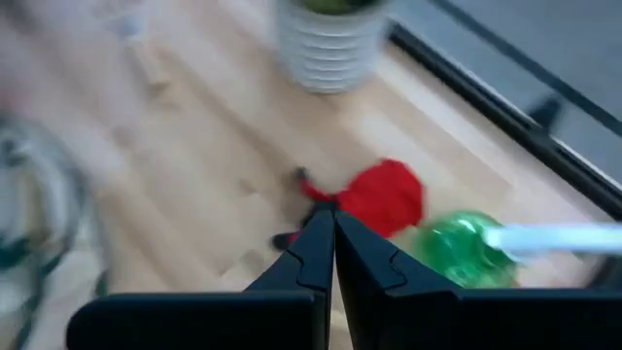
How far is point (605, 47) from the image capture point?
1342 mm

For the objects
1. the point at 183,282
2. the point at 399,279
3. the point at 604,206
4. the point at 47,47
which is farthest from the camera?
the point at 47,47

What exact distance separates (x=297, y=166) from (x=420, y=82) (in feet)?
0.66

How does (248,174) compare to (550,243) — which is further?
(248,174)

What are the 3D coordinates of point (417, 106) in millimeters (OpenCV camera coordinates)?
(137, -84, 402)

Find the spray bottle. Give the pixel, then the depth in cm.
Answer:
(466, 249), 30.0 cm

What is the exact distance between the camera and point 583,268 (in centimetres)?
34.1

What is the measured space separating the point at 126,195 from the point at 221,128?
129 mm

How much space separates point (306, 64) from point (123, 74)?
0.789 feet

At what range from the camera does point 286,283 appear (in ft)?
0.20

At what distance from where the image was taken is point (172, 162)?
365mm

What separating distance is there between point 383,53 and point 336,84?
0.333 feet

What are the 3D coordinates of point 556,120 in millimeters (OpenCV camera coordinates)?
(295, -62, 373)

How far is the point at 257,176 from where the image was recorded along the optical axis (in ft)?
1.19

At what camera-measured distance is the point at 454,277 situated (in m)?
0.30

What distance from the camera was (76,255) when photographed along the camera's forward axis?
0.32 m

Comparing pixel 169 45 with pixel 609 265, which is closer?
pixel 609 265

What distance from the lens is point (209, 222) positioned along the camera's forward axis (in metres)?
0.34
